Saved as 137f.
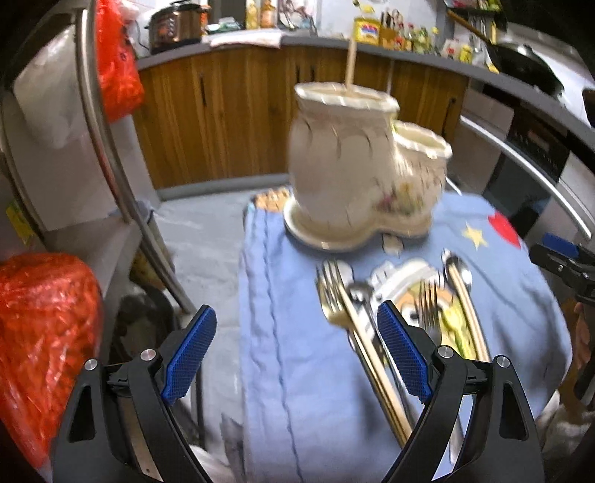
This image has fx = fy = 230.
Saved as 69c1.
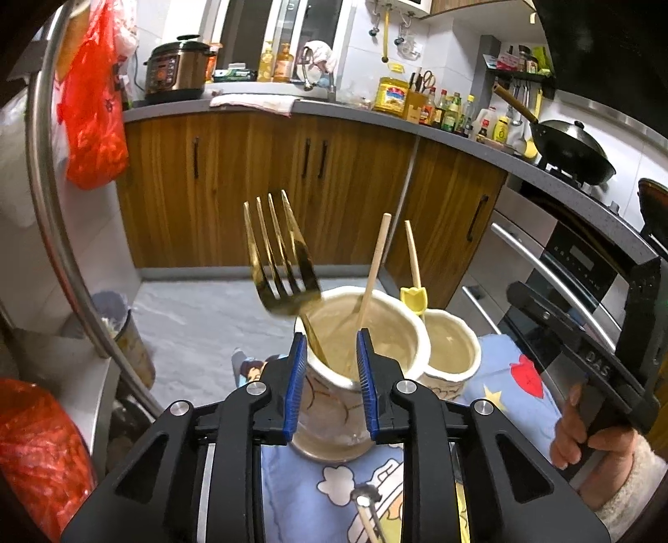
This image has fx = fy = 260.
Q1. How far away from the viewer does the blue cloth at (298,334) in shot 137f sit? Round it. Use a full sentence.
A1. Judging by eye, the blue cloth at (298,334) in shot 137f is 18 centimeters from the camera.

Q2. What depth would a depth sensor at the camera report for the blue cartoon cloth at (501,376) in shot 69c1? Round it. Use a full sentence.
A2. The estimated depth of the blue cartoon cloth at (501,376) in shot 69c1 from the camera is 31 centimeters.

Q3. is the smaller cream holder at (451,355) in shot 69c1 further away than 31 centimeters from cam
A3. No

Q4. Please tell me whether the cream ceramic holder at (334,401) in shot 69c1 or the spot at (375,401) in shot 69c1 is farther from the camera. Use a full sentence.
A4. Comparing the spot at (375,401) in shot 69c1 and the cream ceramic holder at (334,401) in shot 69c1, the more distant object is the cream ceramic holder at (334,401) in shot 69c1.

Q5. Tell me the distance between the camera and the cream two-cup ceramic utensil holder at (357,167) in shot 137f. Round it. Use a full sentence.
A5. The scene depth at the cream two-cup ceramic utensil holder at (357,167) in shot 137f is 16 centimeters.

